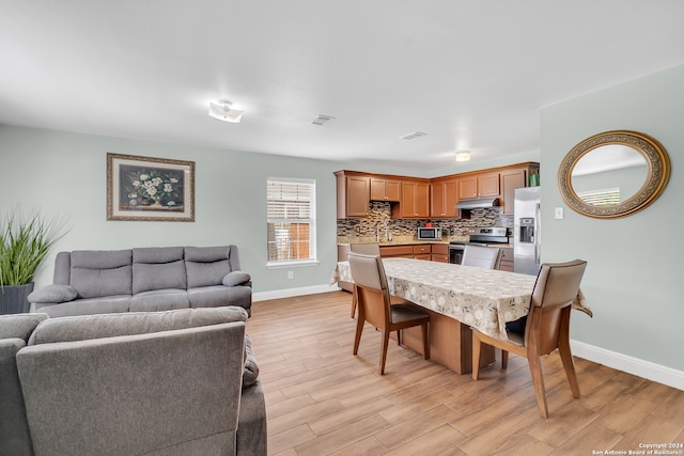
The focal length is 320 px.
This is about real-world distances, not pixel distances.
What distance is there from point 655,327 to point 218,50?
12.1ft

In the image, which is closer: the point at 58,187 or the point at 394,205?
the point at 58,187

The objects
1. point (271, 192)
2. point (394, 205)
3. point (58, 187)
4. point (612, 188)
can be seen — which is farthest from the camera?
point (394, 205)

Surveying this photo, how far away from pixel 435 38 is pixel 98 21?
6.35ft

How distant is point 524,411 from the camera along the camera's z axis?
6.47ft

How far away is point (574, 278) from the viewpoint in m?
1.96

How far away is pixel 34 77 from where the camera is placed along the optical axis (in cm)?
239

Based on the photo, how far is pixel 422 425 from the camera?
6.12 ft

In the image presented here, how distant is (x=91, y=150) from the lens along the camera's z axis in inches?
152

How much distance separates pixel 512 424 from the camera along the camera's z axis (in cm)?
185

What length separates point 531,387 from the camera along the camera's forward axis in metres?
2.26

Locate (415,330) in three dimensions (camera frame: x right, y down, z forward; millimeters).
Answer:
(675, 946, 2912)

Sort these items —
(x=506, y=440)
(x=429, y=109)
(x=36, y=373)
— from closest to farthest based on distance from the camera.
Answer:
1. (x=36, y=373)
2. (x=506, y=440)
3. (x=429, y=109)

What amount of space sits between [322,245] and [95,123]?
3.42m

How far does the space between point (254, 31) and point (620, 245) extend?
3117mm

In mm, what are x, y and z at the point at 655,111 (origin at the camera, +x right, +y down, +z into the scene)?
(2343, -870, 2359)

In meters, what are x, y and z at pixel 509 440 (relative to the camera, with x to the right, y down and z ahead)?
(0.91, 1.16, 1.72)

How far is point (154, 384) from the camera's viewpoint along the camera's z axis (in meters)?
1.10

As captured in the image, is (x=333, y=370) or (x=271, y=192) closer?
(x=333, y=370)

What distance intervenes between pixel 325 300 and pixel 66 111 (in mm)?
3775

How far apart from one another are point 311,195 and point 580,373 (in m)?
4.19

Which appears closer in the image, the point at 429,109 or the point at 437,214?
the point at 429,109

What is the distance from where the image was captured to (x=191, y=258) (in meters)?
4.04
